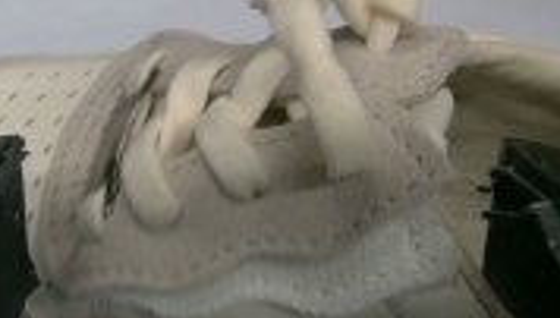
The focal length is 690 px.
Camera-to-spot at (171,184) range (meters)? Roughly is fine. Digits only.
0.10
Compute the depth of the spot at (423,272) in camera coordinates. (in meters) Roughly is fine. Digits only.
0.10
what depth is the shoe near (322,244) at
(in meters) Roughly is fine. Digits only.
0.10
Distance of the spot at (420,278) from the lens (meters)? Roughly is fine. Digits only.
0.10
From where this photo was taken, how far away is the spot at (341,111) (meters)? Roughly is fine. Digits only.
0.09
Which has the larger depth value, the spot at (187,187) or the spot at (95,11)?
spot at (95,11)
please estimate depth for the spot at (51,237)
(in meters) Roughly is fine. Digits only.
0.09
